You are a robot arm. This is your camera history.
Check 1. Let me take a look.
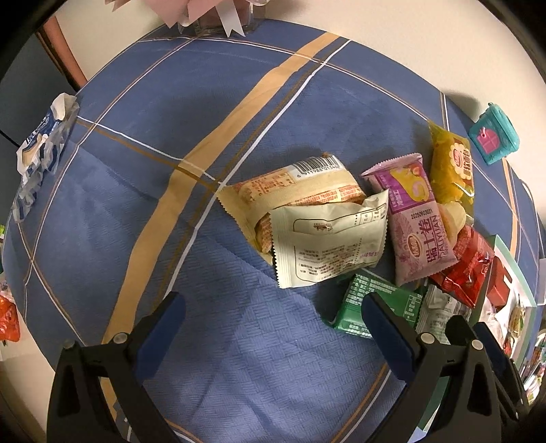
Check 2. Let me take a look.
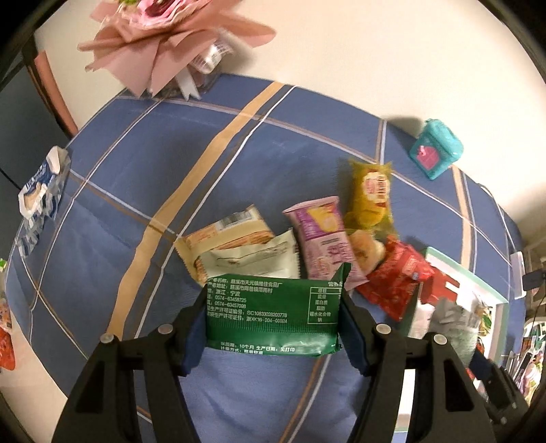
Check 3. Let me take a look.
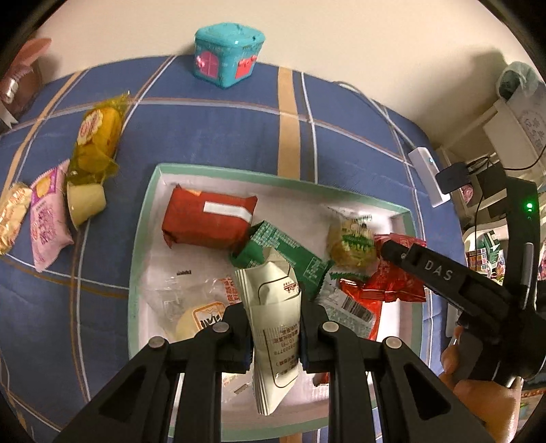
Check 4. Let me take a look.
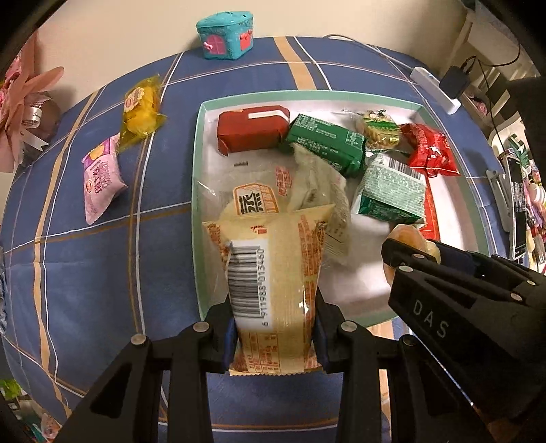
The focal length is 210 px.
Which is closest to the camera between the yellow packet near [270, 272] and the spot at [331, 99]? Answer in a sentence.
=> Of the yellow packet near [270, 272] and the spot at [331, 99], the shallower in depth is the yellow packet near [270, 272].
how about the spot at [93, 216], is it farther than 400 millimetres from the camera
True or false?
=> False
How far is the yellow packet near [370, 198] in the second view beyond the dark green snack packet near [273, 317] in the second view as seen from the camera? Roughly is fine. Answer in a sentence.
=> How much farther the yellow packet near [370, 198] in the second view is than the dark green snack packet near [273, 317] in the second view from the camera: 125 millimetres.
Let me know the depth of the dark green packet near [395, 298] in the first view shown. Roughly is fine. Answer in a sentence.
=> Seen from the camera, the dark green packet near [395, 298] in the first view shown lies at a depth of 124 millimetres.
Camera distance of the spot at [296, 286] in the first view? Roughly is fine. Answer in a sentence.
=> The spot at [296, 286] in the first view appears at a camera distance of 146 millimetres.
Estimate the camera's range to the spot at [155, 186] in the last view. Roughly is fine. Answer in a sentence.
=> The spot at [155, 186] in the last view is at a depth of 193 millimetres.
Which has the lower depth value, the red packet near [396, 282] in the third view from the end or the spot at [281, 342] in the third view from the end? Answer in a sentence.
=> Of the spot at [281, 342] in the third view from the end and the red packet near [396, 282] in the third view from the end, the one nearer the lens is the spot at [281, 342] in the third view from the end.
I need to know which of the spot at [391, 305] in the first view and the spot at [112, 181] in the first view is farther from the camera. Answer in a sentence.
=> Of the spot at [391, 305] in the first view and the spot at [112, 181] in the first view, the one with the larger depth is the spot at [112, 181] in the first view.
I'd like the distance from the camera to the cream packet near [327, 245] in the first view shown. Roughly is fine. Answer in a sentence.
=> From the lens, the cream packet near [327, 245] in the first view shown is about 120 millimetres away.
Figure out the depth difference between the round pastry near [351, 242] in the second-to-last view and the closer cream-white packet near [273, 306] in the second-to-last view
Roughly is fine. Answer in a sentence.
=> Measured from the camera, the round pastry near [351, 242] in the second-to-last view sits behind the cream-white packet near [273, 306] in the second-to-last view by 118 millimetres.
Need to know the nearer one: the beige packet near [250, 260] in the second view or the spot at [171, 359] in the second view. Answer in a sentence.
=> Of the beige packet near [250, 260] in the second view and the spot at [171, 359] in the second view, the one in front from the camera's view is the spot at [171, 359] in the second view.
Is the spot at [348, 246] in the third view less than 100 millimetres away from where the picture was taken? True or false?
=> False
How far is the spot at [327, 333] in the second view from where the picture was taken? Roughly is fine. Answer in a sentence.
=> The estimated depth of the spot at [327, 333] in the second view from the camera is 90 millimetres.
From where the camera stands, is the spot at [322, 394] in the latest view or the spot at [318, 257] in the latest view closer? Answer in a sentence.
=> Depth-wise, of the spot at [322, 394] in the latest view and the spot at [318, 257] in the latest view, the nearer is the spot at [318, 257] in the latest view.
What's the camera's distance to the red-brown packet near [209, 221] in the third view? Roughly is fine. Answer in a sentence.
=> Along the camera's viewing axis, the red-brown packet near [209, 221] in the third view is 160 millimetres out.
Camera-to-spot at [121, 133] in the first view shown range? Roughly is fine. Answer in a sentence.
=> The depth of the spot at [121, 133] in the first view shown is 178 millimetres.
